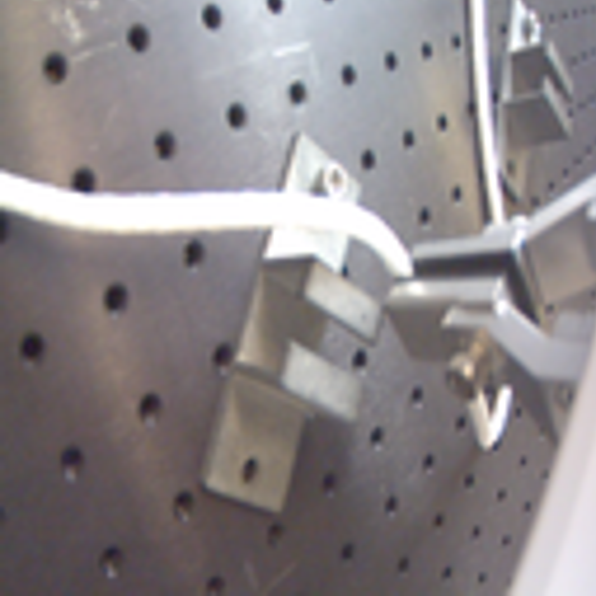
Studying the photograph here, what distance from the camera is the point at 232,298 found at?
0.468 feet

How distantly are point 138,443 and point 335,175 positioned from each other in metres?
0.086

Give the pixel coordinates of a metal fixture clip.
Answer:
[288,326]

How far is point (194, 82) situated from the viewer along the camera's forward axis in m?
0.134

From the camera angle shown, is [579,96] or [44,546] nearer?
[44,546]

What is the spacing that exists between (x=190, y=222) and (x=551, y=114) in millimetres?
194

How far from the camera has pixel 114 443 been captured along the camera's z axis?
0.400ft

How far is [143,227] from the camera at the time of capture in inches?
4.36

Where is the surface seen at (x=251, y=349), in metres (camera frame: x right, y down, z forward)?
(-0.014, 0.011, 0.142)

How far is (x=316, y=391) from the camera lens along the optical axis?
127mm

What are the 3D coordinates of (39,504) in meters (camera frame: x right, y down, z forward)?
(-0.066, 0.039, 0.110)

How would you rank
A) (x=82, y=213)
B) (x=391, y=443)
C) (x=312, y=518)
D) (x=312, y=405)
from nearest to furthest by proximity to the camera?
(x=82, y=213)
(x=312, y=405)
(x=312, y=518)
(x=391, y=443)

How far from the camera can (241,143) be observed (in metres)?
0.143

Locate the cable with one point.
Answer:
(166, 218)

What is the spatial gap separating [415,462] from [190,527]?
0.098m

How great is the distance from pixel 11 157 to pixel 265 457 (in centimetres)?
9.6

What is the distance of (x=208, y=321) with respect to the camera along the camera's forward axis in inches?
5.44

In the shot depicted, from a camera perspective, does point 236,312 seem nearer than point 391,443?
Yes

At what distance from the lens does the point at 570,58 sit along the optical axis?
0.292 meters
